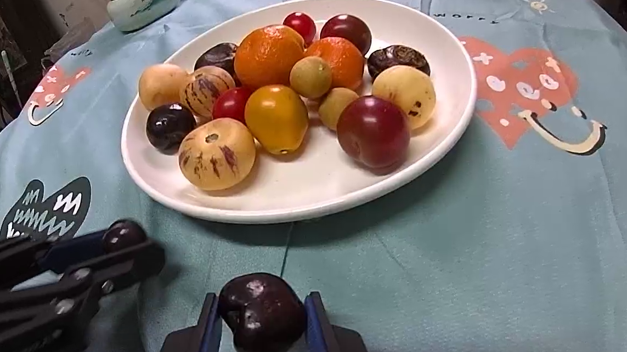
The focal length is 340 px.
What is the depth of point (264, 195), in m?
0.193
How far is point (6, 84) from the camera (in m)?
1.308
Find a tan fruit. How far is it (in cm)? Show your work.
Location: (219, 152)
Edges: (182, 172), (253, 138)
Span in the image = sqrt((253 - 182)**2 + (172 - 138)**2) = 79 px
True span ~ 4.5 cm
Distance from the camera = focal length * true span / span in the image = 340 * 4.5 / 79 = 19.4 cm
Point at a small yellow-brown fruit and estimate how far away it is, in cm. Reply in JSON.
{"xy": [209, 80], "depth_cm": 22.3}
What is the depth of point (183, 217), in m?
0.209
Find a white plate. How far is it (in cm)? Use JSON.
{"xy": [319, 182], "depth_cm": 18.8}
